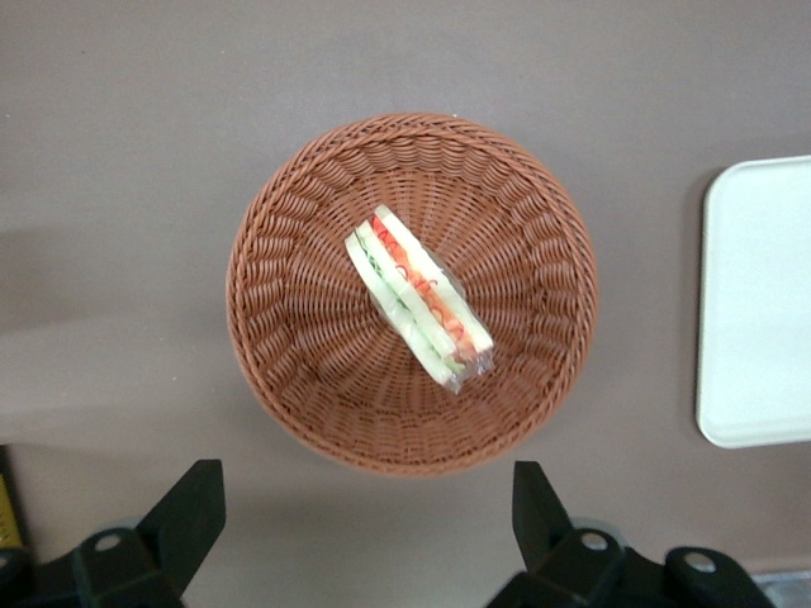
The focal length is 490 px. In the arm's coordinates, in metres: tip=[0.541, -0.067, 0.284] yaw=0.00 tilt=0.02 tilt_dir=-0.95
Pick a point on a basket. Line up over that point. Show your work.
Basket: at (325, 364)
Where the gripper would land: (389, 310)
Offset right in the image ≈ -0.059 m
Offset up in the image ≈ -0.047 m
Image right, in the arm's axes = (cos(yaw), sin(yaw)) = (cos(0.00), sin(0.00)) = (1.000, 0.000)
Image up, in the arm's axes = (-sin(yaw), cos(yaw)) = (0.000, 1.000)
Move = offset right × image right + offset up × image up = -0.059 × (1.000, 0.000) + (-0.047) × (0.000, 1.000) = (-0.059, -0.047) m
Target = tip + move = (0.541, -0.067) + (-0.059, -0.047) = (0.482, -0.114) m
Length of the move = √((-0.059)² + (-0.047)²) = 0.075 m
Lined up before the move (within 0.02 m)? 0.075 ≥ 0.02, so no
